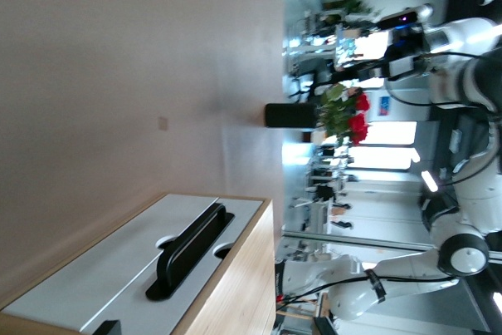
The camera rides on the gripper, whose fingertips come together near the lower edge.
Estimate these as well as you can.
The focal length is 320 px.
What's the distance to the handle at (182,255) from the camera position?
14.4 in.

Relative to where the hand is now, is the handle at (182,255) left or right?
Left.

